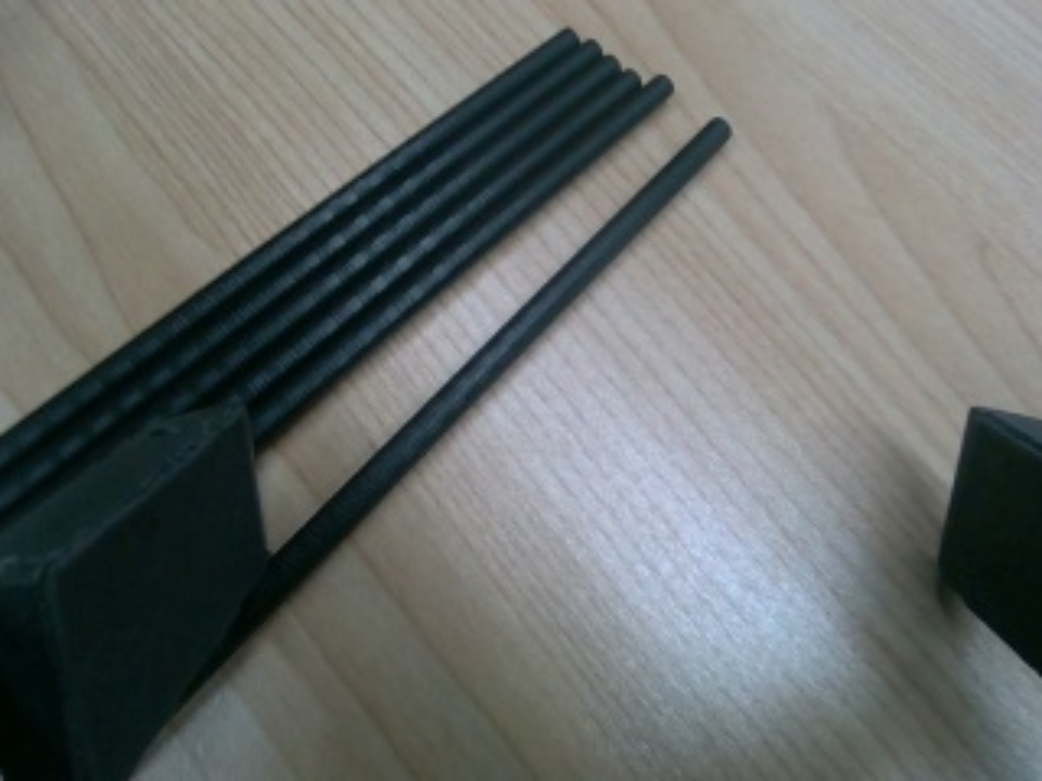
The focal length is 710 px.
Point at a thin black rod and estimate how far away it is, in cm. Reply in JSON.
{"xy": [314, 541], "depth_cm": 9.5}
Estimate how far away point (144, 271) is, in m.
0.110
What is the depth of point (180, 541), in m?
0.067
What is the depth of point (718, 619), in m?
0.092
